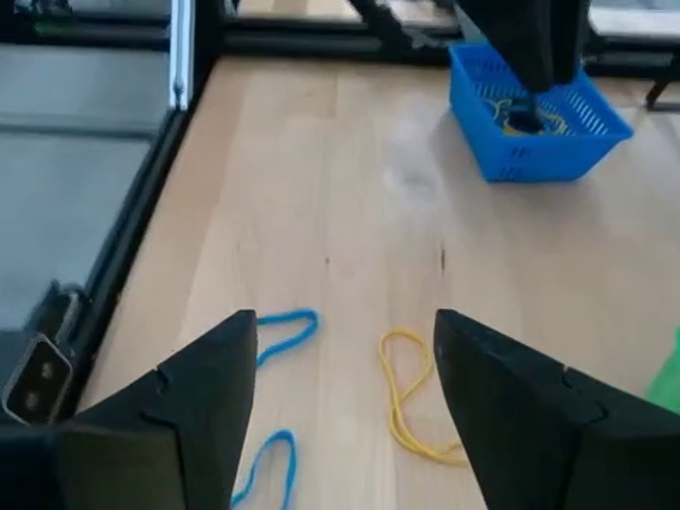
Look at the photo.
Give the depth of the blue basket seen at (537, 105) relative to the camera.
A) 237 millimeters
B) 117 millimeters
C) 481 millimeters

C

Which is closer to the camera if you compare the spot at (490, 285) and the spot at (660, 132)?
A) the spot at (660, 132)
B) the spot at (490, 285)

B

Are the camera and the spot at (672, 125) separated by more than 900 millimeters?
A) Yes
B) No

B

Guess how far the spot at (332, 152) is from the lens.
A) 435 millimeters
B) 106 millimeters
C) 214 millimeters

A

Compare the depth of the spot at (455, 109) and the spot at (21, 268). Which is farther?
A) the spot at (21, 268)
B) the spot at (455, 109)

A

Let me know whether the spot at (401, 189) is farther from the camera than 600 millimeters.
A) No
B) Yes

A

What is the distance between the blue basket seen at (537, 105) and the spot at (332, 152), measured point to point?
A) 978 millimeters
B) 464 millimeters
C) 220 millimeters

C

